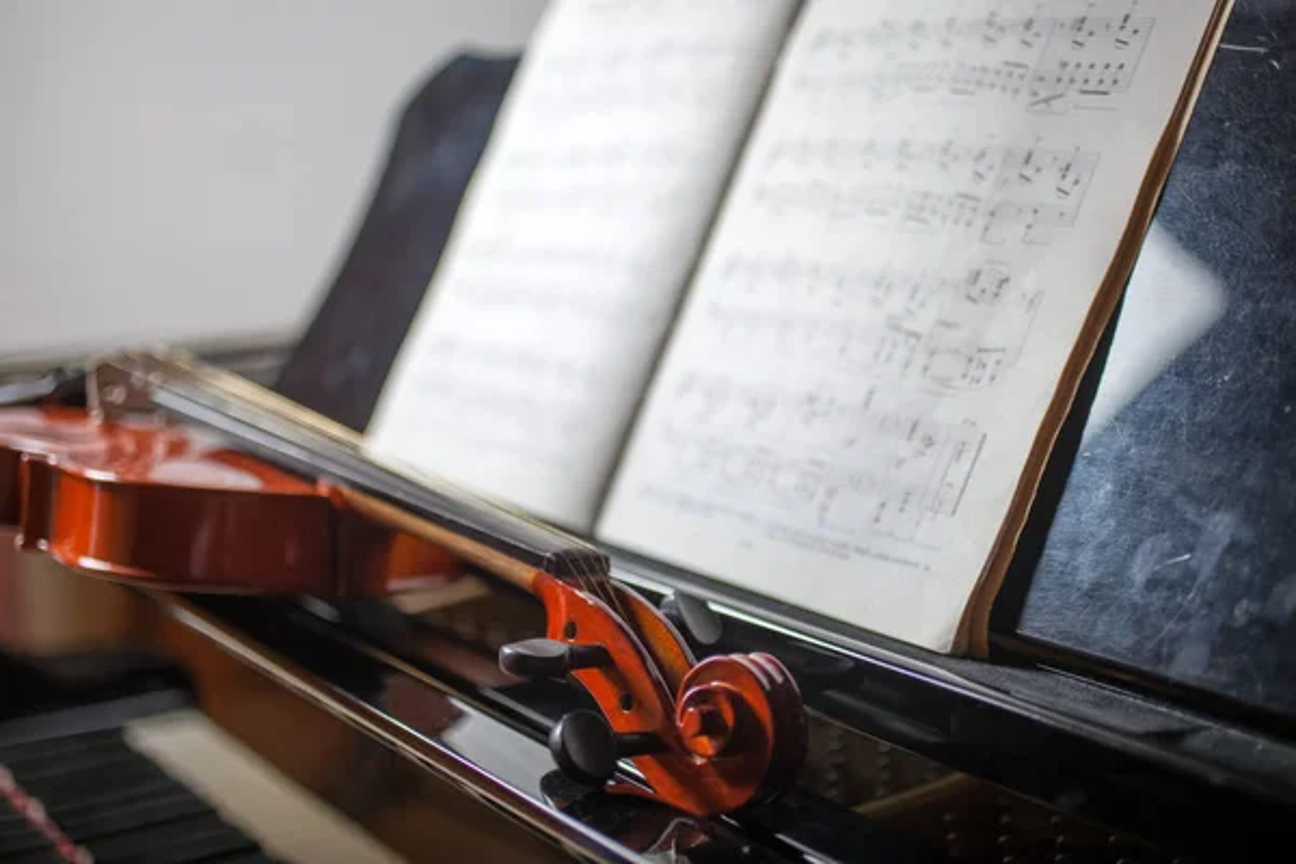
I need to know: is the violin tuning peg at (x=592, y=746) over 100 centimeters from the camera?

No

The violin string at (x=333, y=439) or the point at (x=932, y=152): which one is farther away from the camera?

The violin string at (x=333, y=439)

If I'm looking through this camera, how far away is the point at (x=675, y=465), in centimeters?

~67 centimeters

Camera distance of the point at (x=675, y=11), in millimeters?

~782 millimeters

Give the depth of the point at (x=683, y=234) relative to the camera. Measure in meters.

~0.72 meters

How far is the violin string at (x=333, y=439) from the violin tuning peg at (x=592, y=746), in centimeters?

~28 centimeters

